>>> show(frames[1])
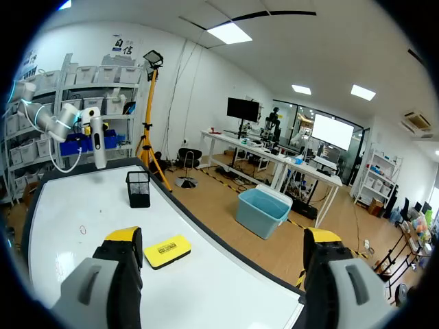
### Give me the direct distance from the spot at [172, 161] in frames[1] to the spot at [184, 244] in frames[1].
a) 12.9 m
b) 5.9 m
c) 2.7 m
c

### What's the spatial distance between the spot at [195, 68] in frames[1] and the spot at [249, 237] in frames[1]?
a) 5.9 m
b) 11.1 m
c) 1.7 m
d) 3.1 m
d

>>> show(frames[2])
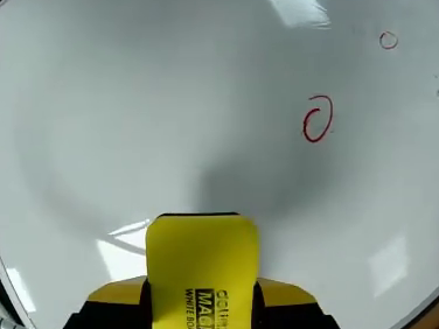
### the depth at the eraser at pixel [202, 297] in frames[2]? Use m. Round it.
0.1 m.

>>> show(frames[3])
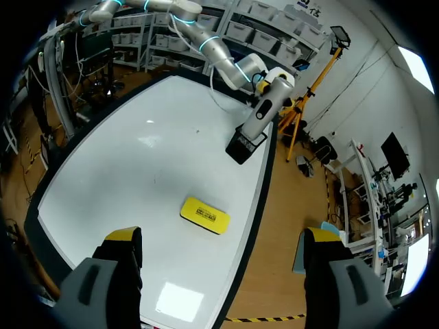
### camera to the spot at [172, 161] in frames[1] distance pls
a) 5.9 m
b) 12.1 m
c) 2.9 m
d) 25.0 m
c

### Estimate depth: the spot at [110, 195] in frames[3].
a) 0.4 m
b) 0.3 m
b

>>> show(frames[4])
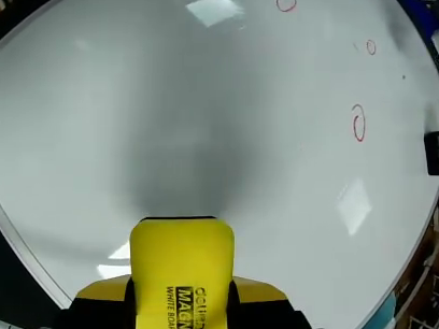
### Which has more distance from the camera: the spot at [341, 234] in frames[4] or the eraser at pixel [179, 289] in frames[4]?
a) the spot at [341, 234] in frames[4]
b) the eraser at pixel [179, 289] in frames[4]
a

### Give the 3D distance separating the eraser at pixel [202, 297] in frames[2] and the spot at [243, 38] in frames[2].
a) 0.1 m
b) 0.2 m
b

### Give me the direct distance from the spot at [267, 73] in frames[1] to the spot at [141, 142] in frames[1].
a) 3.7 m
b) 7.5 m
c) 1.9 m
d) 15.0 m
a

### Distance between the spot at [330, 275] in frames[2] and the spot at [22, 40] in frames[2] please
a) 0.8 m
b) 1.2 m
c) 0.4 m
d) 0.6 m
c

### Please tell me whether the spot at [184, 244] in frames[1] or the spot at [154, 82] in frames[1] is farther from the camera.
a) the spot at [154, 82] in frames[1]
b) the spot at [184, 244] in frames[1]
a

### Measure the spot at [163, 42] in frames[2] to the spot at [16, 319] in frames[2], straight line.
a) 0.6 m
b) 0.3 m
b

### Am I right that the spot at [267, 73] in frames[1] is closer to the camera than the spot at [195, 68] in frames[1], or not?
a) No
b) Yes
a

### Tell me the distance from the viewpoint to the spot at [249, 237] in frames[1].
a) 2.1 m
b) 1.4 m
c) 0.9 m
b

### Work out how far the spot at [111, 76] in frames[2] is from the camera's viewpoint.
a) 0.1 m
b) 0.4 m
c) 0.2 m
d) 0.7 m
c

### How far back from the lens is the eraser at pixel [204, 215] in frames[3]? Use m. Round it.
0.3 m.

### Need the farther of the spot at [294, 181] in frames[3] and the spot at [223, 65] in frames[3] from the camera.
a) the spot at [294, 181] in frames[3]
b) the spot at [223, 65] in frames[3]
a

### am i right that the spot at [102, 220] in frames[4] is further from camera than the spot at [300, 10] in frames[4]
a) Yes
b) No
b

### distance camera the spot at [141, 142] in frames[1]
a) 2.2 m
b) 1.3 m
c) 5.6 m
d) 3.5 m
a

